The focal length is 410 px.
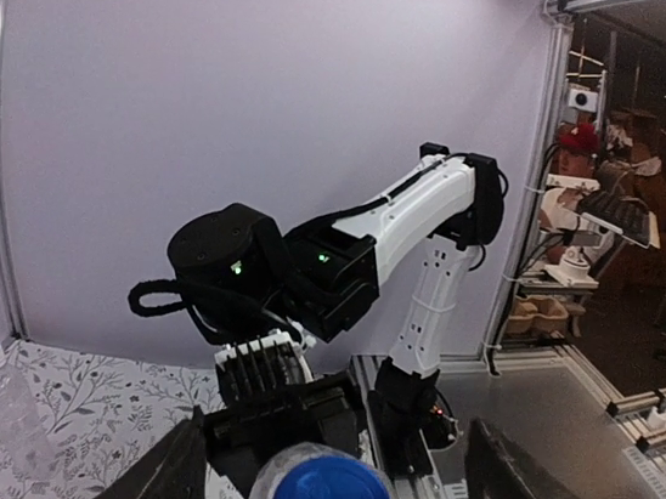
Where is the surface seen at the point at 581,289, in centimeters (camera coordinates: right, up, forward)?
(84.2, -14.3, 123.2)

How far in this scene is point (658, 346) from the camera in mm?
2336

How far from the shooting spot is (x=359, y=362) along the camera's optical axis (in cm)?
81.2

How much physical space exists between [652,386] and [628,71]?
123.10 inches

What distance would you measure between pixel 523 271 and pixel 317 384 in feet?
2.158

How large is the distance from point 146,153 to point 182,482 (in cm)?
67.2

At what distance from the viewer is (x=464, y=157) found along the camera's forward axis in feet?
1.450

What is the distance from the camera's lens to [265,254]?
0.874 ft

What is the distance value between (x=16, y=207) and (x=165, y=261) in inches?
13.27

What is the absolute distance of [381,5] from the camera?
0.585 meters

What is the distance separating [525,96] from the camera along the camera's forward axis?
65.7 centimetres

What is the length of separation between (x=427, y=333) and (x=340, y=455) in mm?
445

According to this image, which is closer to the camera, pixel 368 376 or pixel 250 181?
pixel 250 181

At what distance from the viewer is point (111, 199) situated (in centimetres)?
66.0

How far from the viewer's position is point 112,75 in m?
0.585

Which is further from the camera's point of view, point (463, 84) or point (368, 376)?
point (368, 376)

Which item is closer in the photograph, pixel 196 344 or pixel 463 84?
pixel 463 84

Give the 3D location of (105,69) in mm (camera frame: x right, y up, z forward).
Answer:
(-385, 299, 580)

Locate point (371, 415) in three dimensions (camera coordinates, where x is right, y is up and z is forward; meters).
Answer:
(0.063, -0.277, 0.651)

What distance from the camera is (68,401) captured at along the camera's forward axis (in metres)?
0.568

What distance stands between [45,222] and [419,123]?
714mm
